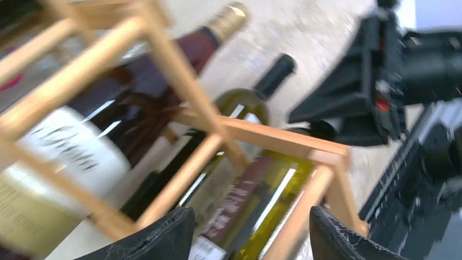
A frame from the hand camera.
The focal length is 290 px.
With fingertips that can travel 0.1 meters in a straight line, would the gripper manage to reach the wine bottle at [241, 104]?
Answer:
No.
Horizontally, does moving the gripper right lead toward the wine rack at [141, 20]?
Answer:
No.
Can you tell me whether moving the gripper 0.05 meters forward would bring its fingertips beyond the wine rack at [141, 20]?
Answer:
No.
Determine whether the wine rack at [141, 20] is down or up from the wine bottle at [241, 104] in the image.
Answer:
Up.
